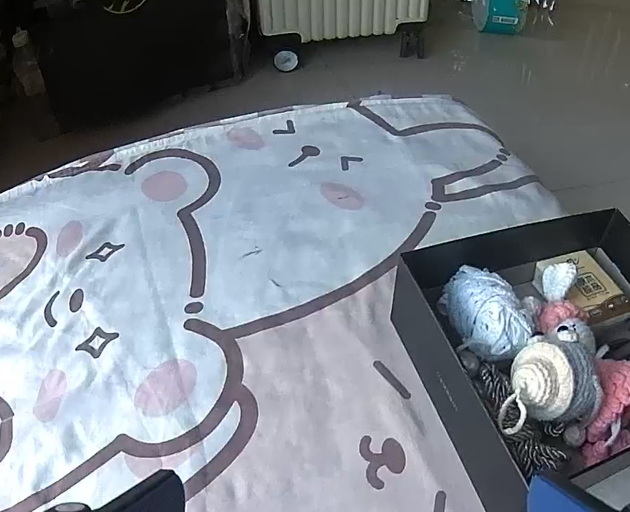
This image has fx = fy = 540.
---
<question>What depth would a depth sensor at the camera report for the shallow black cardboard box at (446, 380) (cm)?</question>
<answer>30.7</answer>
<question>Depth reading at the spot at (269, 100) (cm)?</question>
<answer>95.8</answer>
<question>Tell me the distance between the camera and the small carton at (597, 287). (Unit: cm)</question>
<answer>36.8</answer>
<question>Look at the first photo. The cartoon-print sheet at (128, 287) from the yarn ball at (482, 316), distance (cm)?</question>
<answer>28.0</answer>
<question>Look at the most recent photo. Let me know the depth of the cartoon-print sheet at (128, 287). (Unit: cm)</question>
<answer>42.5</answer>
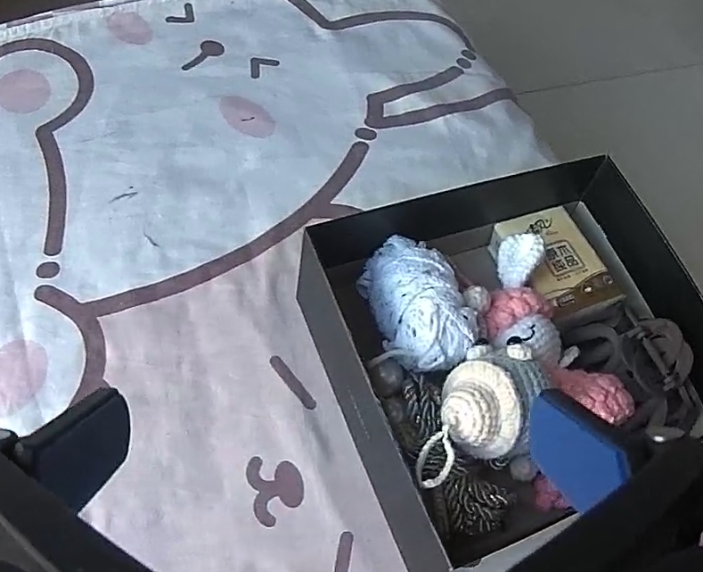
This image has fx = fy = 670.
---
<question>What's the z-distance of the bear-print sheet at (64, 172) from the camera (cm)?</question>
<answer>40.6</answer>
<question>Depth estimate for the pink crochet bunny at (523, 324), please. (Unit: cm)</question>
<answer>32.8</answer>
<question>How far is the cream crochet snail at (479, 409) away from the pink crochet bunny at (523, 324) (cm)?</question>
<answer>6.8</answer>
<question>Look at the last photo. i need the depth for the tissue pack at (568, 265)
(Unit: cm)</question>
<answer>37.6</answer>
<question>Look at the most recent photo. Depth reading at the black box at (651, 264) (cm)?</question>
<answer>36.6</answer>
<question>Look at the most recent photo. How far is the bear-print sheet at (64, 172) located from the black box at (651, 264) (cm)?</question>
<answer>37.5</answer>
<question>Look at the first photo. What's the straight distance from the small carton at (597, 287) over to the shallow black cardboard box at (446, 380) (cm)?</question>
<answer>15.9</answer>
